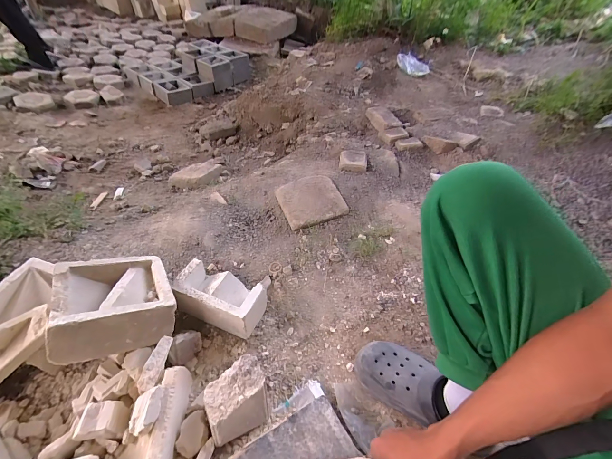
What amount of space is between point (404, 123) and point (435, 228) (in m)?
1.187

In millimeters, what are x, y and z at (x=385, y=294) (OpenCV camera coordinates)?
(207, 170, 742)

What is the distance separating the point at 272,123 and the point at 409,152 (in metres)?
0.839

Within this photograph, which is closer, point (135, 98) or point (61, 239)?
point (61, 239)

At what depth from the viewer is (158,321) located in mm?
571

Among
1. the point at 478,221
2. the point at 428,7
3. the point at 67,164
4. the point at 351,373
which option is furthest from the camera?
the point at 428,7

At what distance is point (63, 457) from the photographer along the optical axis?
0.473m

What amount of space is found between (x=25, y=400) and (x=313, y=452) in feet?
1.916

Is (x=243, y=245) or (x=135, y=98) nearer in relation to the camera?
(x=243, y=245)

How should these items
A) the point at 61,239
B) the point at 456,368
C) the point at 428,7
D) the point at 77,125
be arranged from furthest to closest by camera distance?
1. the point at 428,7
2. the point at 77,125
3. the point at 61,239
4. the point at 456,368

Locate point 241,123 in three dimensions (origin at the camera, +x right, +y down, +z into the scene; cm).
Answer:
(-39.3, -64.4, 171.8)

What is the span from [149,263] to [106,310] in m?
0.178

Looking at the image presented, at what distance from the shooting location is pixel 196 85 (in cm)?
205.9

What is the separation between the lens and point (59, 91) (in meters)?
1.821

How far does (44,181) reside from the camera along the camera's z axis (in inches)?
53.08

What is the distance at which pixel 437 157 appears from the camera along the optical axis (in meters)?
1.194

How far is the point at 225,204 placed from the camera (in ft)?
3.320

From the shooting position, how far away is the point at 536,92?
1572 mm

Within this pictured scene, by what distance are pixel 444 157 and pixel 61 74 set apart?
2.557m

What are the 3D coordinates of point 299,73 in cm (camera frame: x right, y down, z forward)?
(-4.1, -92.4, 167.9)

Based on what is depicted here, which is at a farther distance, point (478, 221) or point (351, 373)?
point (351, 373)

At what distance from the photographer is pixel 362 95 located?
1.635 meters

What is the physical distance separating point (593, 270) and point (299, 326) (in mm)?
542
